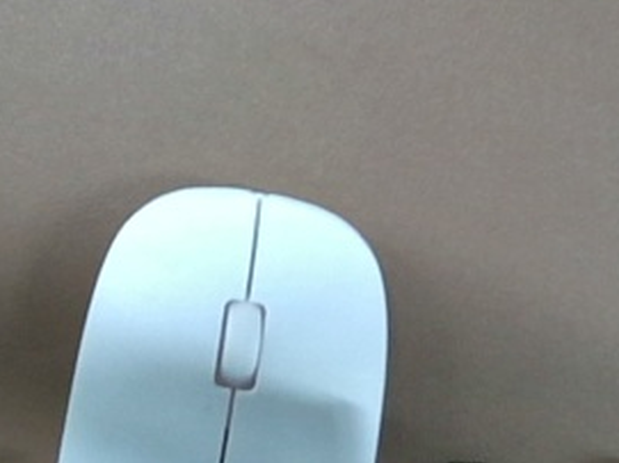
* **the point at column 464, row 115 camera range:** 18.4 centimetres
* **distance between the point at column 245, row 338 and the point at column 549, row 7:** 9.2 centimetres
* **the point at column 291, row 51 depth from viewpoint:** 17.7 centimetres
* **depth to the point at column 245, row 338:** 16.8 centimetres
